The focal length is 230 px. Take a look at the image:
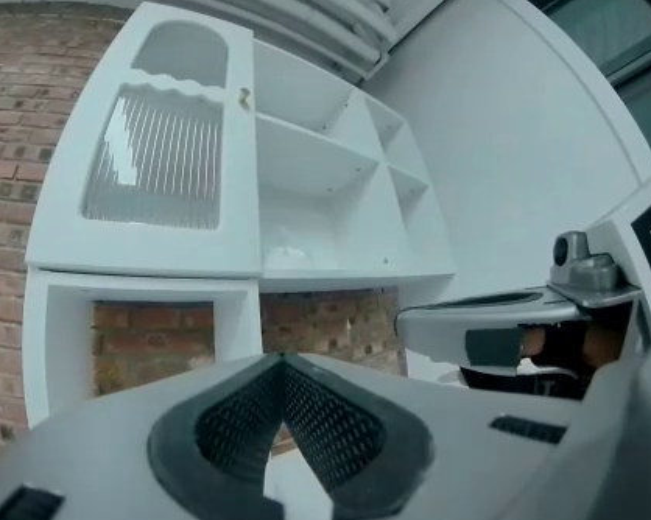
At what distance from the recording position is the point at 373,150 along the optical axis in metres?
0.649

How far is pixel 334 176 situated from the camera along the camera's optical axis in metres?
0.661

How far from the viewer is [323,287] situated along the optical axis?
1.903 ft

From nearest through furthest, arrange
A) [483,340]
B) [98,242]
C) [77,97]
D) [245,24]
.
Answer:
[483,340]
[98,242]
[77,97]
[245,24]

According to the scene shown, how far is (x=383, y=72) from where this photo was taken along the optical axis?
4.221ft

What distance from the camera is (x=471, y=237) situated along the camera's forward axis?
98.0cm

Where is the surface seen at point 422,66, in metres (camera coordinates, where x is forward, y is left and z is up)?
(1.082, -0.605, 1.073)

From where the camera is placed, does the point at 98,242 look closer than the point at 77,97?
Yes

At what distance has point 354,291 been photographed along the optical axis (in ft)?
2.830

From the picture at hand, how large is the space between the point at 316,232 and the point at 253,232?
42.2 cm

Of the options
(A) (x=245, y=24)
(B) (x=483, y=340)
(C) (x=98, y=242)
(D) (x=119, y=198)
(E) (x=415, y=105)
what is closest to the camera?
(B) (x=483, y=340)

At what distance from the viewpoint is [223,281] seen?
0.290 m

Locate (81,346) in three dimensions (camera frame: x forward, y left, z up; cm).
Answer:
(26.5, 41.2, -16.5)

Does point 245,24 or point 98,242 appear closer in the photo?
point 98,242

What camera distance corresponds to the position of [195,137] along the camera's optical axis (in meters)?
0.295

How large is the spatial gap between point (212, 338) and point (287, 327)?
0.219 metres

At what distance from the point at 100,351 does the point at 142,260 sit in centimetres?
35.9

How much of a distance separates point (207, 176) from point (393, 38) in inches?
53.24

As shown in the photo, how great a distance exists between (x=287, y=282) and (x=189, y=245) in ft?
0.640

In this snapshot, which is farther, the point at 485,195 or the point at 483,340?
the point at 485,195

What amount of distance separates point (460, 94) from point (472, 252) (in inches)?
30.07

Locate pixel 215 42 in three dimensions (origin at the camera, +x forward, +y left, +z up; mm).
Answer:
(365, 225, 494)

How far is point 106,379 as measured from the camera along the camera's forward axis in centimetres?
34.4
